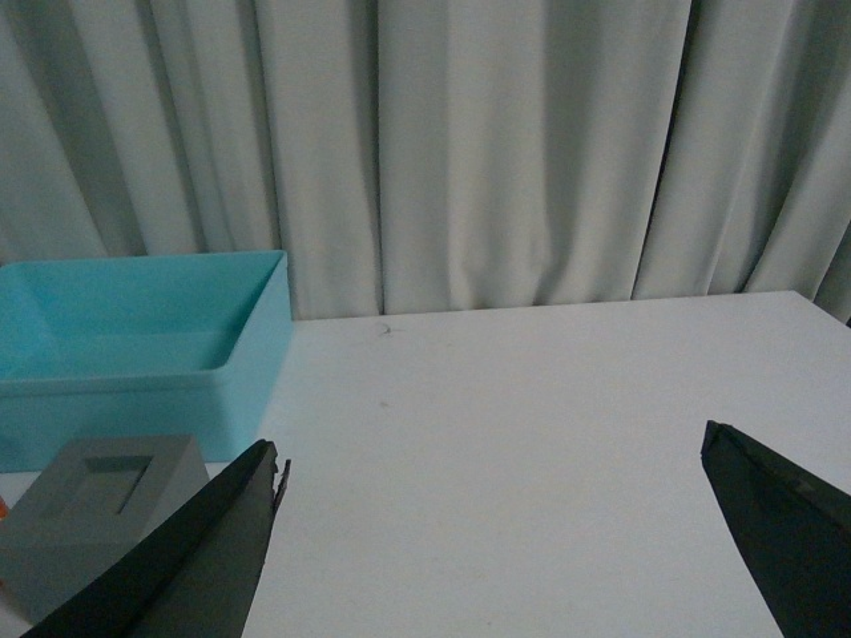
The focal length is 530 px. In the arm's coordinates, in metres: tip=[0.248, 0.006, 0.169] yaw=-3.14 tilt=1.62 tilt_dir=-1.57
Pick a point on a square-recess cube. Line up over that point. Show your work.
Square-recess cube: at (92, 520)
Spot straight below the gripper: below the image
Error right in the image ≈ -0.215 m
Error up in the image ≈ 0.145 m
Image right, in the arm's axes = (cos(yaw), sin(yaw)) = (cos(-3.14), sin(-3.14)) = (-1.000, -0.002)
Image up, in the arm's axes = (-sin(yaw), cos(yaw)) = (0.002, -1.000)
Move = error right * image right + error up * image up = -0.215 * (-1.000, -0.002) + 0.145 * (0.002, -1.000) = (0.215, -0.145) m
Goal = tip + move = (0.248, 0.006) + (0.215, -0.145) = (0.463, -0.139) m
Distance to move = sqrt(0.215^2 + (-0.145)^2) = 0.259 m
Lined up already (within 0.02 m)? 0.259 >= 0.02, so no
